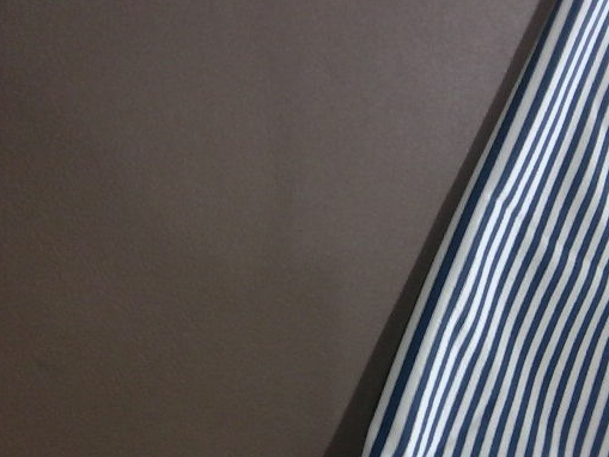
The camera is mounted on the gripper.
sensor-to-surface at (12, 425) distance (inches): 5
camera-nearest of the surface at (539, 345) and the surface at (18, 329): surface at (18, 329)
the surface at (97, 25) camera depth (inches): 6
